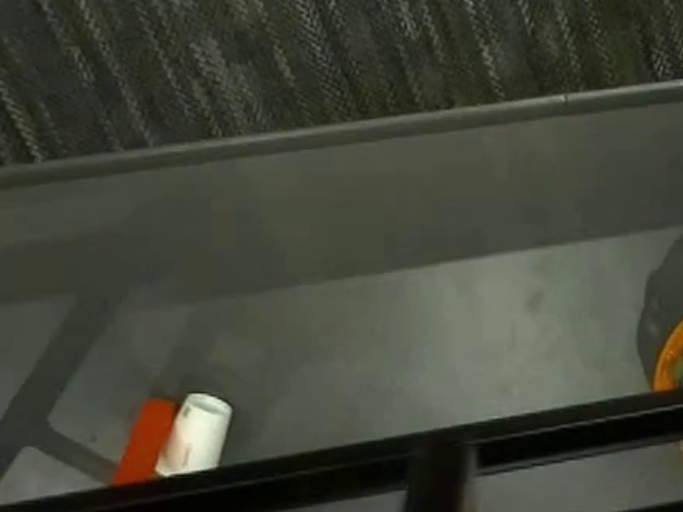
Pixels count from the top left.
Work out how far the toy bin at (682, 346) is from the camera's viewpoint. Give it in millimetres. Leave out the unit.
1425
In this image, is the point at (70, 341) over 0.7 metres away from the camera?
Yes
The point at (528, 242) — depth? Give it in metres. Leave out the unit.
1.43
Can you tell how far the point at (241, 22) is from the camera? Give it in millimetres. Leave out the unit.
1360
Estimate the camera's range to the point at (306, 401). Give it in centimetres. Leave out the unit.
151
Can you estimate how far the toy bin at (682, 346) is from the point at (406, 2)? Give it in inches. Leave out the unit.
22
